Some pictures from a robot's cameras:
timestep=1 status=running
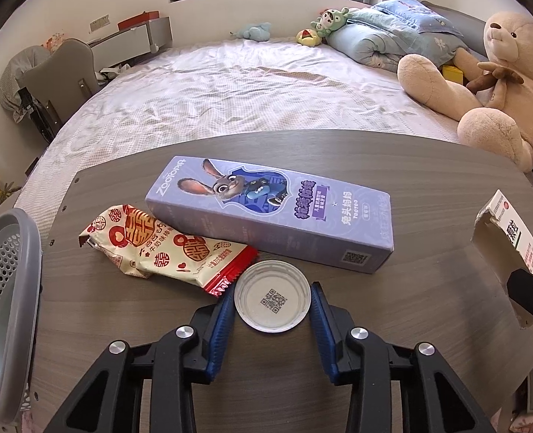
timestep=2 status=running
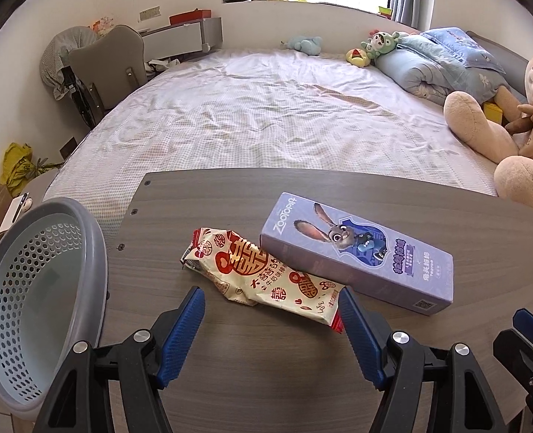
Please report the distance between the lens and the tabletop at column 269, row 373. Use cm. About 12.0 cm
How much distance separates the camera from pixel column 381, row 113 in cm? About 58.3 cm
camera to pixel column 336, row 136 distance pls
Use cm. About 46.5 cm
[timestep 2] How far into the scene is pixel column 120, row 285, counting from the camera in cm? About 15.7 cm
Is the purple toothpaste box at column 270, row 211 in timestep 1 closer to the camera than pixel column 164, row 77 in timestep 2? Yep
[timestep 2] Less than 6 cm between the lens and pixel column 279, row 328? Nope
